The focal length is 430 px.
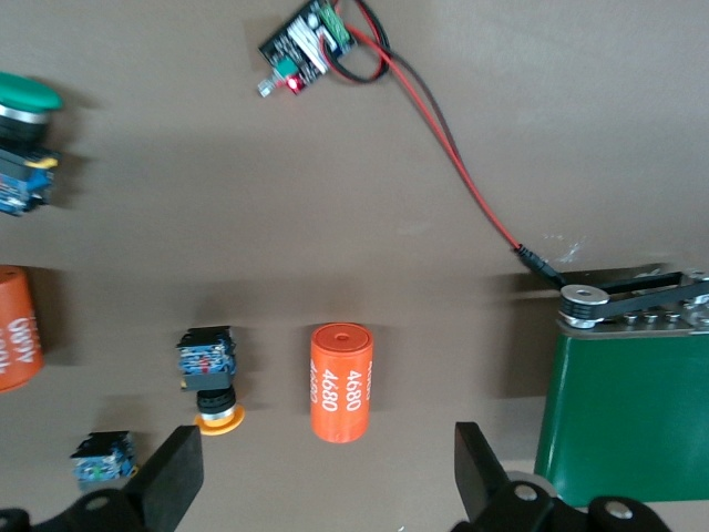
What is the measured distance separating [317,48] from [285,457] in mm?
330

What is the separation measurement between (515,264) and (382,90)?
6.31 inches

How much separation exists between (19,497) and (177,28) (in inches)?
16.55

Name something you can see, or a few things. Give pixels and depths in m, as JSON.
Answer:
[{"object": "yellow button", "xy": [212, 382], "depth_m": 0.318}]

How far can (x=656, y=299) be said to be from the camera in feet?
0.93

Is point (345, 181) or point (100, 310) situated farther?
point (100, 310)

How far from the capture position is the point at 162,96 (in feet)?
0.89

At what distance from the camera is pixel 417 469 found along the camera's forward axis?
397 mm

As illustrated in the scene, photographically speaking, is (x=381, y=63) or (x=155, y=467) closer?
(x=155, y=467)

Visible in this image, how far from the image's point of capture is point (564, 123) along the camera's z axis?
0.29m

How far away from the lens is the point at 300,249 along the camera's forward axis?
31.4 cm

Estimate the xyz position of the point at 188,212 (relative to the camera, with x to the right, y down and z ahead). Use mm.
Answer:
(-118, -41, 299)

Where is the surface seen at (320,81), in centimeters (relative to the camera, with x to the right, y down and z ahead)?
(-2.4, -12.1, 27.2)

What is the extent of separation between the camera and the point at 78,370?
0.34 meters

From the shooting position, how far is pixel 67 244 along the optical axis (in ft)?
1.00

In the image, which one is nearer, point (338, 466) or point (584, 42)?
point (584, 42)

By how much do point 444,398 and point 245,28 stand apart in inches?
12.39

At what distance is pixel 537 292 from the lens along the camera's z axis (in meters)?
0.34
